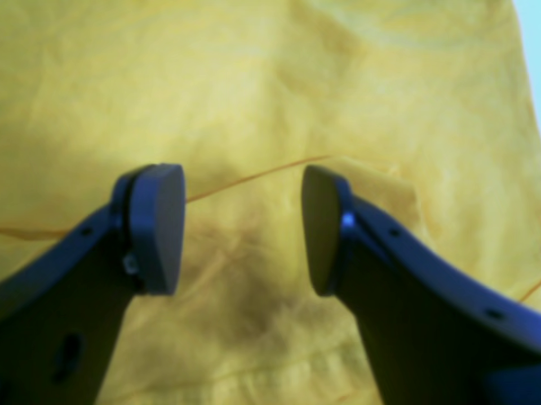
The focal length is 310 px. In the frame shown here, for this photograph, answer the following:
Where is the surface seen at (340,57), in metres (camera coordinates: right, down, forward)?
(0.039, -0.082, 0.179)

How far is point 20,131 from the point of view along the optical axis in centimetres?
16.1

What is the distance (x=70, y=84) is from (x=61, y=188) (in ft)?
0.20

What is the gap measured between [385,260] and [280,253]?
9.3cm

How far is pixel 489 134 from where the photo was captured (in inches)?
7.12

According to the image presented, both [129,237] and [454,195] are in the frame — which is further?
[454,195]

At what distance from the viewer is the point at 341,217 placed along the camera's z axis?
0.275 feet

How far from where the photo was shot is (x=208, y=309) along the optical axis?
156 millimetres

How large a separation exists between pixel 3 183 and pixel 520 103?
0.29m

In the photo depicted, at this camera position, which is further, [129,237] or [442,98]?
[442,98]

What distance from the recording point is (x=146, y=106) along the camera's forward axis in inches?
6.61

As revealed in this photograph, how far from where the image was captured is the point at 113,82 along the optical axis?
16.8 cm

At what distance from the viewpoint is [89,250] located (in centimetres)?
6.9

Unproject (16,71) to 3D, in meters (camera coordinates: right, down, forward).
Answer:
(-0.147, -0.076, 0.164)

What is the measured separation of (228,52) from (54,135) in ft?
0.36

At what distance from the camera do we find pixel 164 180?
89mm

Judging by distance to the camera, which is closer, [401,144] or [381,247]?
[381,247]

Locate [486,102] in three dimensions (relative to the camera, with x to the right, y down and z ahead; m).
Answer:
(0.119, -0.056, 0.183)

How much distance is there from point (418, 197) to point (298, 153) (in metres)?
0.07

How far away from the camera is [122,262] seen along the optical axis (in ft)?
0.27

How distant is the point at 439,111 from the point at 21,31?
0.24m
